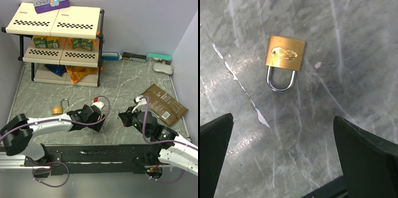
> Compare point 353,155 with the smaller brass padlock at 285,54: which one is closer to the camera?
Point 353,155
> Compare point 358,175 with point 313,60: which one is closer to the camera?
Point 358,175
> Compare point 235,41 with point 210,187: which one is closer to the camera?
Point 210,187
> does point 284,77 exceed 0.11 metres in distance from the camera
Yes
> How much is the distance from the smaller brass padlock at 285,54 to point 235,41?
0.057 metres
> Please report the distance between the lens and point 386,76.
0.201 metres
> Using depth, how far is point 210,187 from point 386,76?
0.199 metres
